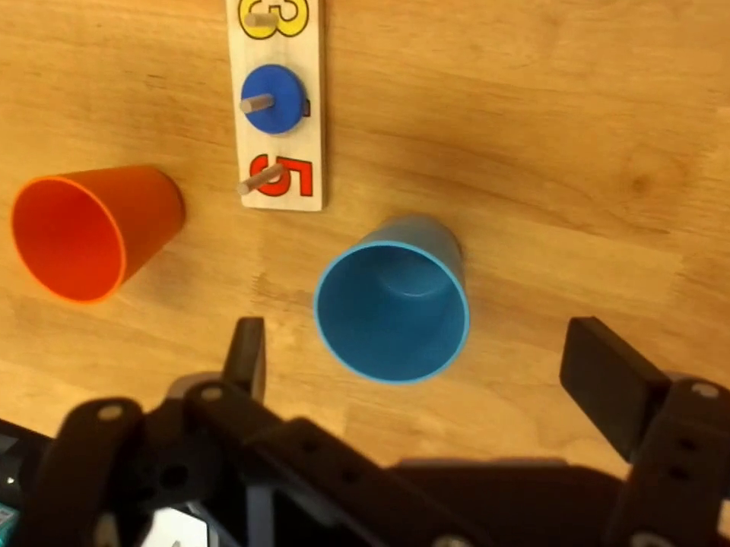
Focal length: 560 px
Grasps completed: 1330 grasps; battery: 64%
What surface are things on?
They are on a light brown wooden surface.
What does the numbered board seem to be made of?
It seems to be made of wood.
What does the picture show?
A black gripper is over a wooden surface with a blue cup, an orange cup and a numbered board with pegs.
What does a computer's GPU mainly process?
Graphics and parallel calculations
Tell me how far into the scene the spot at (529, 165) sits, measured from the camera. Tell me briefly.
Close to 31.4 cm.
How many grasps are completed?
1330 grasps
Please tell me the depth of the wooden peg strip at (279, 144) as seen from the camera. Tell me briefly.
The camera is 33.2 cm from the wooden peg strip at (279, 144).
